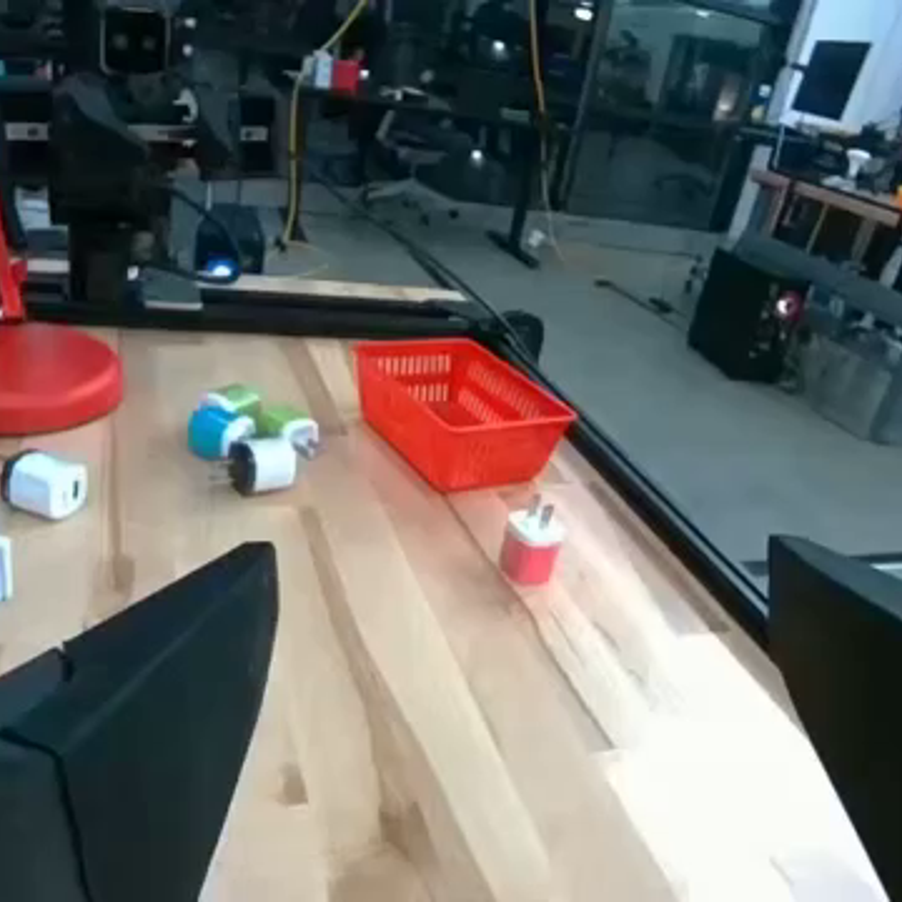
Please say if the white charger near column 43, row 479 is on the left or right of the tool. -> Left
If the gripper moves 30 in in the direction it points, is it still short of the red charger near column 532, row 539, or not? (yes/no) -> No
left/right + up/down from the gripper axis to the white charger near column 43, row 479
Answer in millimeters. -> Left 242 mm; down 119 mm
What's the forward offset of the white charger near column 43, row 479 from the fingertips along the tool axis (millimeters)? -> About 316 mm
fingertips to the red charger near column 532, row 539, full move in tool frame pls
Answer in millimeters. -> Right 29 mm; down 163 mm; forward 330 mm
